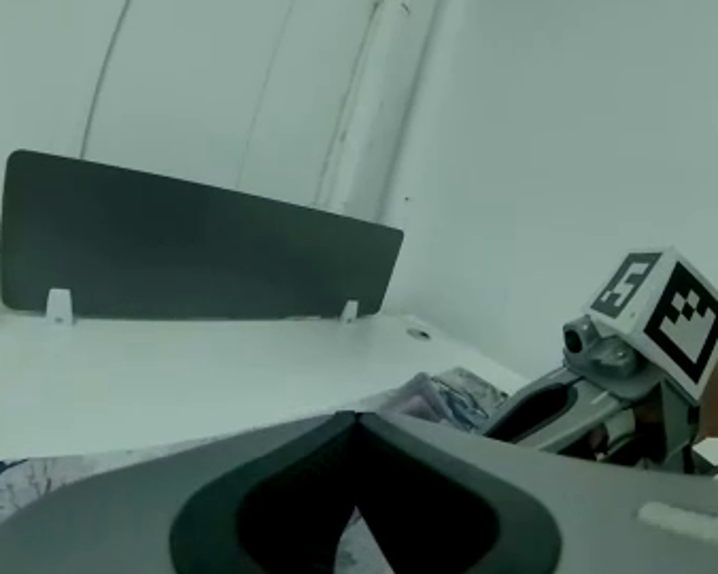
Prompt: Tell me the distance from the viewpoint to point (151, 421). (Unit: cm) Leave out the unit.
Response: 31.5

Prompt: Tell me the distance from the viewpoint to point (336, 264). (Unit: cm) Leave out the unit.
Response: 71.2

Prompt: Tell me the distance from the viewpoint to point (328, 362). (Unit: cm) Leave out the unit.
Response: 58.3

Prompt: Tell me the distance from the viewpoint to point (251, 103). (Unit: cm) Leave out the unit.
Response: 57.4

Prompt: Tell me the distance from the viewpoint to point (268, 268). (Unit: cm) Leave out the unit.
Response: 60.7

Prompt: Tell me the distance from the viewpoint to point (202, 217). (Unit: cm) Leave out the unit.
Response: 48.6

